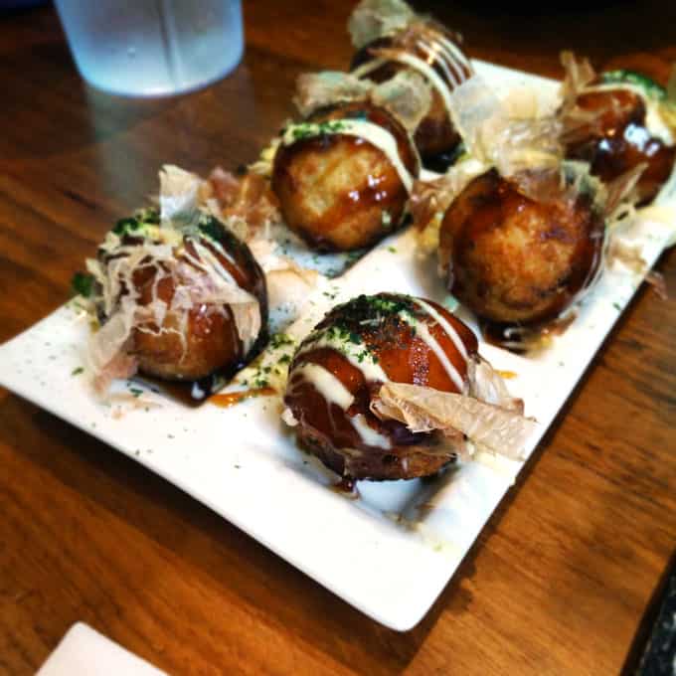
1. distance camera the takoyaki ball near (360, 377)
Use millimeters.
241 mm
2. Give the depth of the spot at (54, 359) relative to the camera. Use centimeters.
27.8 cm
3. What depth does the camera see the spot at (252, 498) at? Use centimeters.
24.6 cm
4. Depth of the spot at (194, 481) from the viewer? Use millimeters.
249 mm
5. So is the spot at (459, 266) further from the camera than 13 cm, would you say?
yes
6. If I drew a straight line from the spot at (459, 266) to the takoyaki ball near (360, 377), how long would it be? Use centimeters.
6.0 cm
